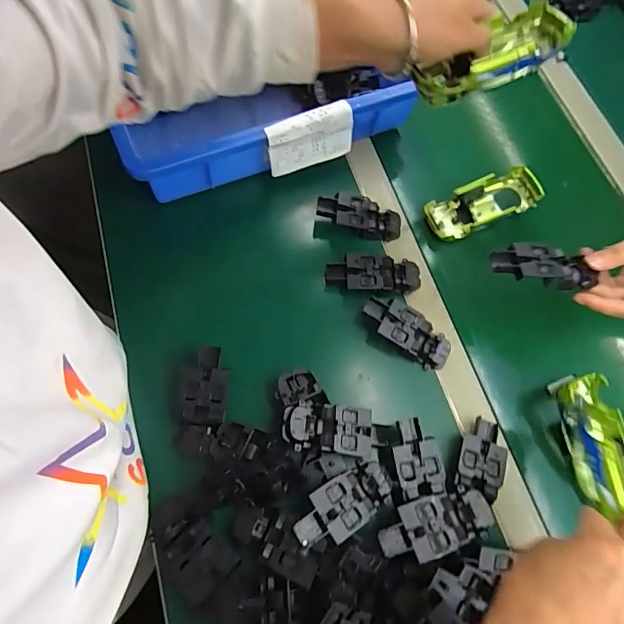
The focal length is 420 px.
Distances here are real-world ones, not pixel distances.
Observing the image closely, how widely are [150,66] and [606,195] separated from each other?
0.57m

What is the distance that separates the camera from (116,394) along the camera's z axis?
0.31 m

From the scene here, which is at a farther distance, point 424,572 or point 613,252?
point 613,252

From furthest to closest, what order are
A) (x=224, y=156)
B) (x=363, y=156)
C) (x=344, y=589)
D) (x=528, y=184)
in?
(x=363, y=156) → (x=528, y=184) → (x=224, y=156) → (x=344, y=589)

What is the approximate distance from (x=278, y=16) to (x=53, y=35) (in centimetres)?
15.2

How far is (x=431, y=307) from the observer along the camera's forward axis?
465mm

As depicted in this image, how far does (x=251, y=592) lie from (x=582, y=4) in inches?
37.65

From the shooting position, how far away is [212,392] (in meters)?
0.39

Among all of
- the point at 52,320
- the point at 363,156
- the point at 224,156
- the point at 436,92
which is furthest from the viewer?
the point at 363,156

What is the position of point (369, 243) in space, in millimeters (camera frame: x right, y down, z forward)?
(68, -80, 498)

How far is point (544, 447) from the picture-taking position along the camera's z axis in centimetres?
44.5

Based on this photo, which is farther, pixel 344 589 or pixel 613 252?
pixel 613 252

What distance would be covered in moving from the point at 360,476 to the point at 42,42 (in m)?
0.40

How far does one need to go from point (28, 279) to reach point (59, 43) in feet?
0.50

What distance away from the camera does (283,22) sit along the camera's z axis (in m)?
0.32

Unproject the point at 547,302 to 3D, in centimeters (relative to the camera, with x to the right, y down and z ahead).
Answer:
(27.2, -1.1, 48.6)

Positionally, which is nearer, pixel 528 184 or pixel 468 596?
pixel 468 596

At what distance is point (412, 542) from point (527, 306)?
11.88 inches

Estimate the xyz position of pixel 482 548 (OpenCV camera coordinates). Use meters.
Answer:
(0.144, 0.200, 0.353)

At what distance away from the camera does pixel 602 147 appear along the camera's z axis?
0.56 metres

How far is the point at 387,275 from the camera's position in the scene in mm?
456

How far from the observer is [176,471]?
15.19 inches

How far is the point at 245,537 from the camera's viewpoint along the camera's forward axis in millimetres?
361
